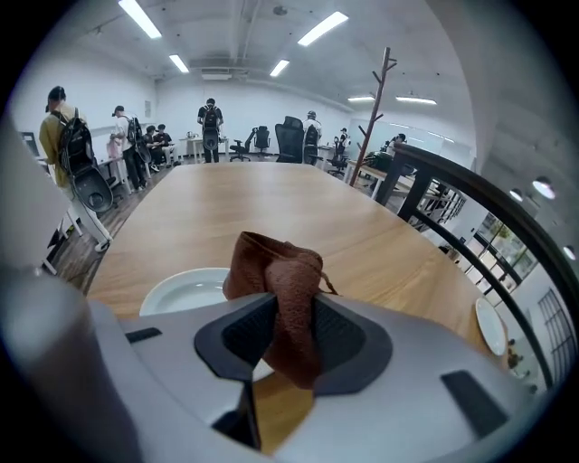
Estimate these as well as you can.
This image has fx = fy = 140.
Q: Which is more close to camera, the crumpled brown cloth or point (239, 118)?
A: Of point (239, 118) and the crumpled brown cloth, the one nearer the lens is the crumpled brown cloth.
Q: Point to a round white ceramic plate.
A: (180, 292)
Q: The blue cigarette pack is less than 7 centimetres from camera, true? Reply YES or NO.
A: This photo doesn't show any blue cigarette pack.
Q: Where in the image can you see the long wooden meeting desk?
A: (270, 209)
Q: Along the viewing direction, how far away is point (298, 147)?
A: The estimated depth of point (298, 147) from the camera is 188.9 centimetres.
